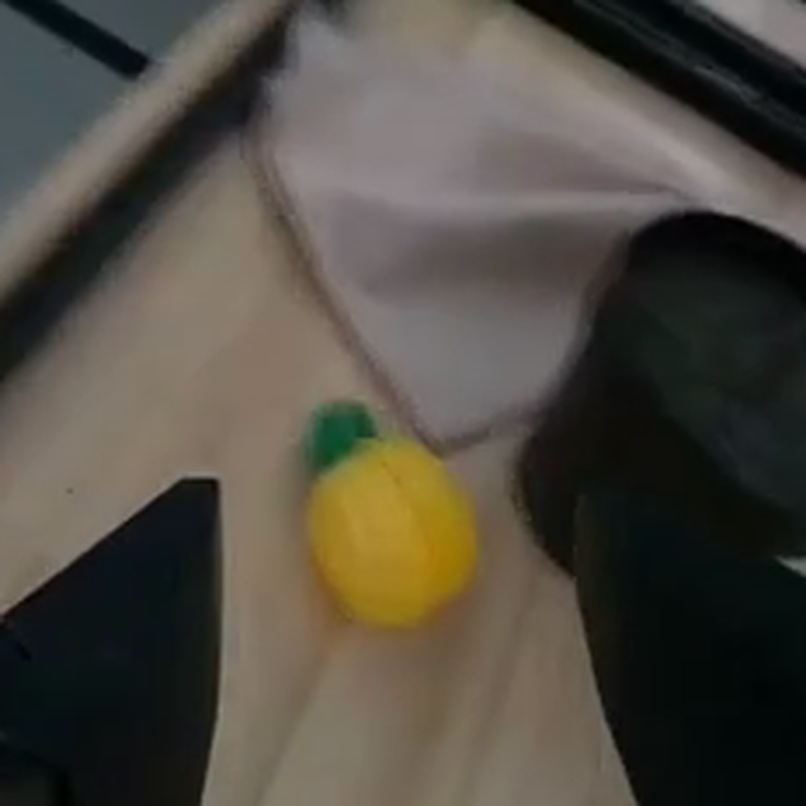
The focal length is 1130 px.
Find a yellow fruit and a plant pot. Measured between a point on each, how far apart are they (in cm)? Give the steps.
Yellow fruit: pixel (390, 533), depth ≈ 33.6 cm
Plant pot: pixel (731, 411), depth ≈ 34.3 cm
Difference across the image ≈ 11.1 cm
Depth difference = 34.3 - 33.6 = 0.7 cm
Distance = √(difference across the image² + depth difference²) = √(11.1² + 0.7²) = 11.1 cm
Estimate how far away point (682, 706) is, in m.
0.083
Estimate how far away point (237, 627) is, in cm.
34.1
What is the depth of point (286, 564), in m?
0.359
